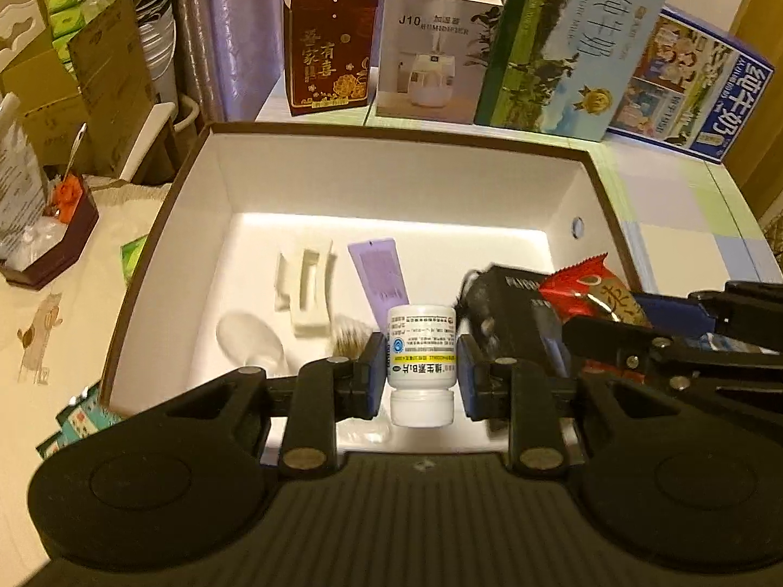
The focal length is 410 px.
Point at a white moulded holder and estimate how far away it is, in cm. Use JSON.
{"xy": [304, 291], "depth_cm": 32.0}
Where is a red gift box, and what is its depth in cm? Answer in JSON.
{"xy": [332, 55], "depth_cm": 44.1}
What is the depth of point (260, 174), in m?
0.343
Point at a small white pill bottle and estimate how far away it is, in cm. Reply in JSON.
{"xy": [421, 335], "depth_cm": 14.1}
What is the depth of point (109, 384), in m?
0.164
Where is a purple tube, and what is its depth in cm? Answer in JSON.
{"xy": [380, 275], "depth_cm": 35.3}
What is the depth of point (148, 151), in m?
0.906
